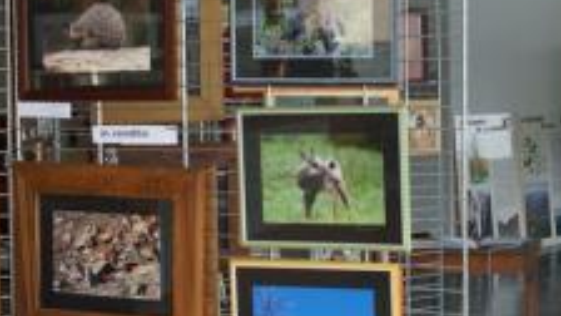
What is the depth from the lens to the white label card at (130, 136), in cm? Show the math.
Edge pixels: (91, 135), (179, 135)
Real size parallel to the image plane ≈ 20.3 cm
Apparent size = 179 - 91 = 88 px
Focal length ≈ 1400 px
Depth = focal length · real size / apparent size = 1400 · 20.3 / 88 = 323.0 cm
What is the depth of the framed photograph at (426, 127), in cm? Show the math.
Edge pixels: (423, 99), (426, 157)
Real size parallel to the image plane ≈ 22.9 cm
Apparent size = √((426 - 423)² + (157 - 99)²) = 58 px
Depth = focal length · real size / apparent size = 1400 · 22.9 / 58 = 552.8 cm
